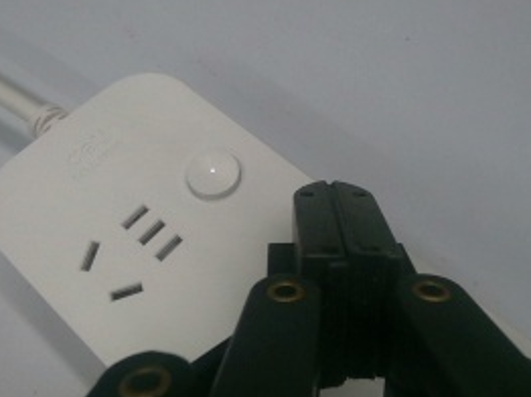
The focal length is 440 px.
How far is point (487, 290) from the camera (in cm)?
13.7
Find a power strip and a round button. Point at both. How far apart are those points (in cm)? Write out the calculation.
Power strip: at (136, 207), depth: about 11.4 cm
Round button: at (213, 167), depth: about 11.8 cm
Gap across the image: about 2.2 cm
Depth gap = 11.8 - 11.4 = 0.4 cm
Total distance = sqrt(gap across the image^2 + depth gap^2) = sqrt(2.2^2 + 0.4^2) = 2.2 cm
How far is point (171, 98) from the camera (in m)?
0.130
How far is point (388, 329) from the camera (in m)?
0.073
